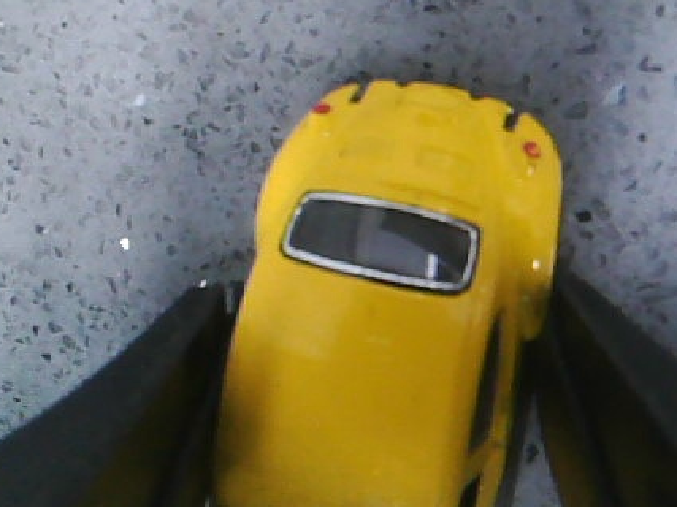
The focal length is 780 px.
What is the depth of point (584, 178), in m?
0.125
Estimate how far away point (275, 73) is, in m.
0.140
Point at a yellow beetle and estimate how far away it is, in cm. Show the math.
Pixel: (411, 197)
Edge pixels: (240, 313), (519, 358)
Apparent size = √((519 - 240)² + (358 - 313)²) = 283 px
Physical size ≈ 4.0 cm
Distance = focal length · physical size / apparent size = 780 · 4.0 / 283 = 11.0 cm
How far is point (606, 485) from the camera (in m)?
0.092
